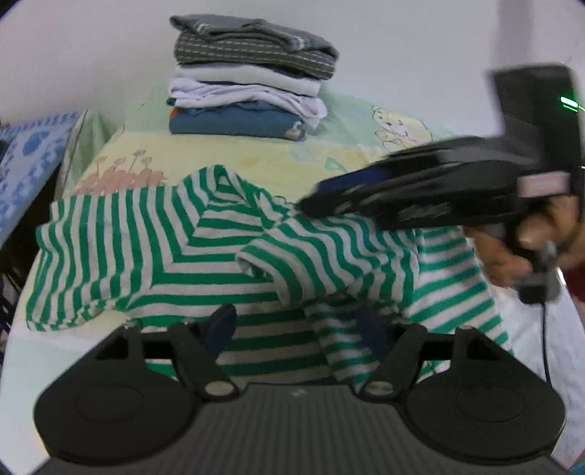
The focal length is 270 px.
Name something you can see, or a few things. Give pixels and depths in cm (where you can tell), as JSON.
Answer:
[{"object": "blue patterned cushion", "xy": [33, 154]}, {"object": "green-and-white striped shirt", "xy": [205, 249], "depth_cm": 22.7}, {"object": "sheet", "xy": [255, 156], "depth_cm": 34.9}]

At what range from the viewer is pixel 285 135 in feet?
1.253

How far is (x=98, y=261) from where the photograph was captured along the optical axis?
0.643 feet

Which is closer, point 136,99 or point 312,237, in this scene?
point 312,237

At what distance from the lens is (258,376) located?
17.5 centimetres

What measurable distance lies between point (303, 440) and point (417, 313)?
7.52 inches

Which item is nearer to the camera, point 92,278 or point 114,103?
point 92,278

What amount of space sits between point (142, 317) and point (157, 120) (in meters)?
0.344

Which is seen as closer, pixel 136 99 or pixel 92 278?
pixel 92 278

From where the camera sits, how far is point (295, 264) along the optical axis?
7.37 inches

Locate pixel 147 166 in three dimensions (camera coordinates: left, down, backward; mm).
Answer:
(194, -95, -298)

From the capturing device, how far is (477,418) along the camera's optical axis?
1.68 inches

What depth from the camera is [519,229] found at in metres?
0.138

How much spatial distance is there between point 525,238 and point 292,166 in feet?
0.939

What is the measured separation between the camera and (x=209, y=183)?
0.868 feet

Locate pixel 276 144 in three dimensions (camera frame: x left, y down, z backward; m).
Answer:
(0.036, -0.140, -0.378)

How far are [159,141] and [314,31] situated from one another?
15.36 inches

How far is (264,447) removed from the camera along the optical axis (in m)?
0.042
